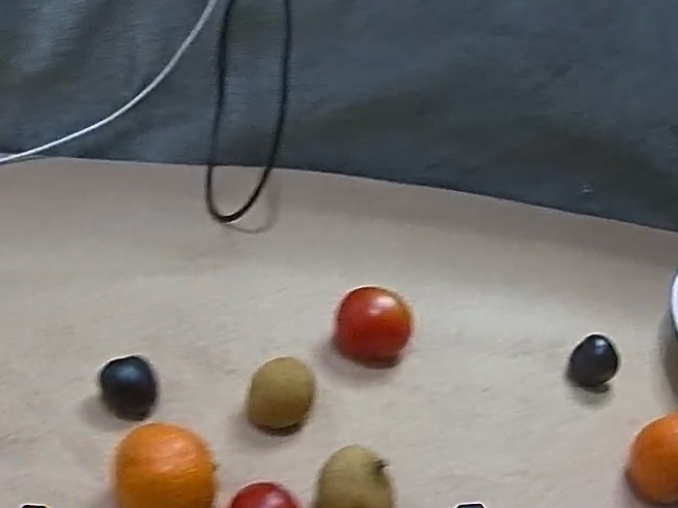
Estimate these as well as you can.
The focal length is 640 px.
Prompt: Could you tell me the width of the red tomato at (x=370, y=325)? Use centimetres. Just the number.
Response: 3.2

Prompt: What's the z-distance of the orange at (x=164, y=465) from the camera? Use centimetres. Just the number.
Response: 19.3

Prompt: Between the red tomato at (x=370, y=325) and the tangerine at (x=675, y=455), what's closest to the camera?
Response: tangerine

